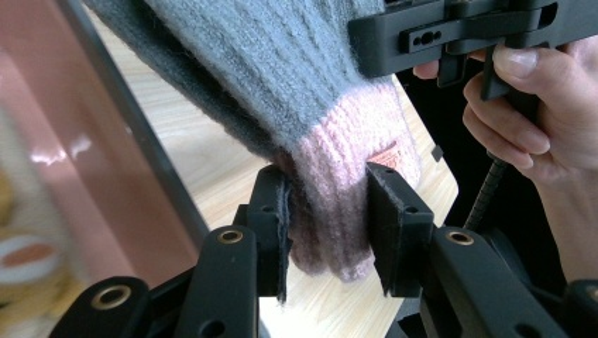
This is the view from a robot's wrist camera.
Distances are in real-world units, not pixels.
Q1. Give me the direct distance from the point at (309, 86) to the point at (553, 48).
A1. 12.8 cm.

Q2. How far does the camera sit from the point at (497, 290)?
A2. 5.2 cm.

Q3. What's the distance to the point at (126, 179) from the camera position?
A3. 15.3 cm.

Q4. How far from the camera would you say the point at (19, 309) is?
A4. 11.4 cm.

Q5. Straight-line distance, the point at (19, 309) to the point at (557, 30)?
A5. 24.0 cm.

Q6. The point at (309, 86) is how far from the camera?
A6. 8.7 cm.

